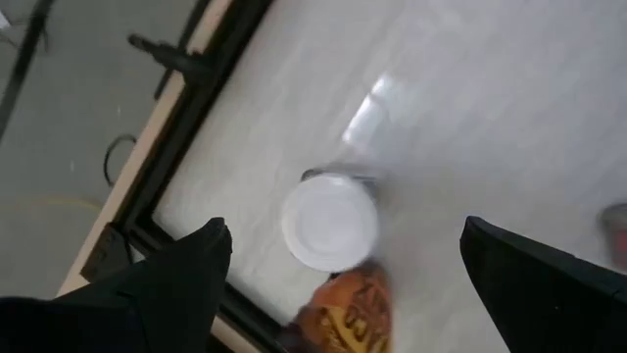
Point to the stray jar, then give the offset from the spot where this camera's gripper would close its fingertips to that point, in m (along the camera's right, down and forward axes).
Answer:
(329,221), offset (-0.004, 0.000, 0.037)

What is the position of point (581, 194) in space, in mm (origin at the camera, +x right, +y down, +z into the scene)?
(184, 10, 218)

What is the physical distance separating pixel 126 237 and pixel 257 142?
149 millimetres

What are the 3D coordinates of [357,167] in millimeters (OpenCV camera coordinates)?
(31, -11, 250)

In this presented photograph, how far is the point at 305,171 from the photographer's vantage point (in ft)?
0.849

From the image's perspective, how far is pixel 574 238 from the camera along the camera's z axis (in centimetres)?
22.2

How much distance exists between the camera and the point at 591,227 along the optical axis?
219 millimetres

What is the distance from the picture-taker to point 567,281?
0.065 m

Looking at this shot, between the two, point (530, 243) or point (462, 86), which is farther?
point (462, 86)

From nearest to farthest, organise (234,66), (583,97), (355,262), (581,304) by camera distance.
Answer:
(581,304) < (355,262) < (583,97) < (234,66)

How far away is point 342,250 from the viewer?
0.146 m

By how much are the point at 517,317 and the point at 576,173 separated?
19.3cm

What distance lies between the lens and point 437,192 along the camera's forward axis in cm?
23.9

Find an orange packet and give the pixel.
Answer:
(342,314)

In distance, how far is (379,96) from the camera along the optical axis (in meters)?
0.241

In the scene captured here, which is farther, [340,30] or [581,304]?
[340,30]

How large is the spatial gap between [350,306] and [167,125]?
202mm

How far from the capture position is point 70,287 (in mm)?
306

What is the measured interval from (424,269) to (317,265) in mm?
132
